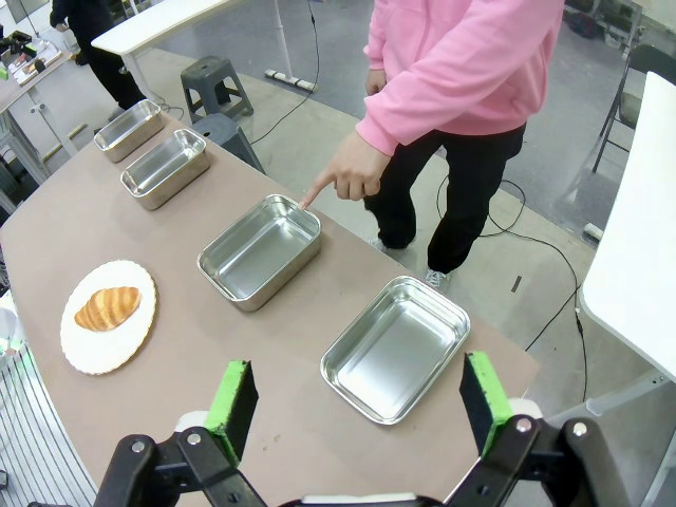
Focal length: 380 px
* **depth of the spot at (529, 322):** 141 centimeters.
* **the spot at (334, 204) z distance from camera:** 189 centimeters.
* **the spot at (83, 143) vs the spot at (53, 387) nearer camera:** The spot at (53, 387).
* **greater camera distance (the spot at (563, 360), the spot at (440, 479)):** The spot at (563, 360).
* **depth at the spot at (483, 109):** 71 centimeters.
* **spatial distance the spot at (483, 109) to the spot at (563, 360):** 110 centimeters.
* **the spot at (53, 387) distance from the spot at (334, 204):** 154 centimeters.
